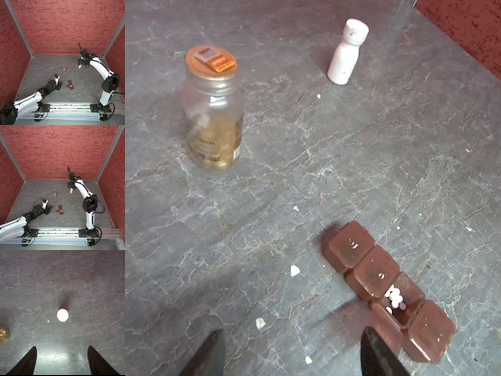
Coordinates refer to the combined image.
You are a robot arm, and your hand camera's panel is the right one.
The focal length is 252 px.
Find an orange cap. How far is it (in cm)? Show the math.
Pixel: (212, 63)
Opposite edges: (185, 56), (237, 68)
Span in the image = √((237 − 185)² + (68 − 56)²) = 53 px
Actual span ≈ 3.8 cm
Depth = focal length × actual span / span in the image = 252 × 3.8 / 53 = 18.1 cm
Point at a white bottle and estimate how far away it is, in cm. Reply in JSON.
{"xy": [345, 52], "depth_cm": 35.0}
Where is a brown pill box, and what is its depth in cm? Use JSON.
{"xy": [375, 272], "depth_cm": 21.1}
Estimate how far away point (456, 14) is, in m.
0.623
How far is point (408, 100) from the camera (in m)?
0.409
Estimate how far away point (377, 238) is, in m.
0.257
